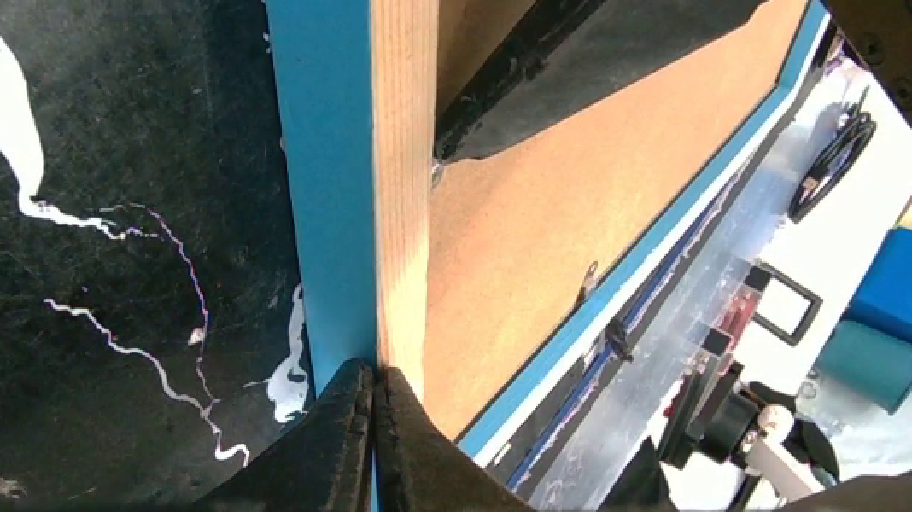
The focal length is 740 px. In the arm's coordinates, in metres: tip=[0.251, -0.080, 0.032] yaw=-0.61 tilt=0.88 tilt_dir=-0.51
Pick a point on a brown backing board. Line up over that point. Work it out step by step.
Brown backing board: pixel (543, 210)
Where the gripper would land: (309, 333)
Offset right in the picture ~ 0.086 m
Offset up in the picture ~ -0.016 m (measured in the arm's xy plane; from this camera angle, the point appears above the landing spot)
Picture right, in the arm's axes = (cos(yaw), sin(yaw)) = (cos(-0.61), sin(-0.61)) = (0.820, -0.573)
Picture up, in the arm's axes = (-sin(yaw), cos(yaw)) = (0.573, 0.820)
Move = offset right * picture right + offset up * picture up = 0.086 * (0.820, -0.573) + (-0.016) * (0.573, 0.820) = (0.061, -0.062) m
Goal = tip + move = (0.251, -0.080) + (0.061, -0.062) = (0.312, -0.142) m
Length of the move = sqrt(0.061**2 + (-0.062)**2) = 0.087 m
Lined up to begin with (within 0.02 m)? 0.087 >= 0.02, so no
